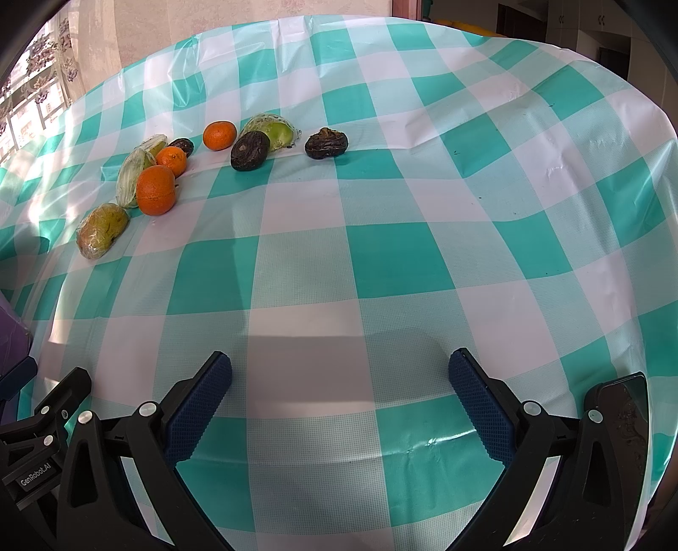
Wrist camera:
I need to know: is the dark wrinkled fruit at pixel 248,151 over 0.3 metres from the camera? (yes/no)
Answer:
No
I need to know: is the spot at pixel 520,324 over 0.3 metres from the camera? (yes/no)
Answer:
No
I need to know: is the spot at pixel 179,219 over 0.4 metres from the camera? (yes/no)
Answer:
No
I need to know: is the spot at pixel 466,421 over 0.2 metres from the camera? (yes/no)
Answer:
No
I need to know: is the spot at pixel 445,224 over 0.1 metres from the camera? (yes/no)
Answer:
Yes
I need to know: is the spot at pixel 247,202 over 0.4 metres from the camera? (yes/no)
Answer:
No
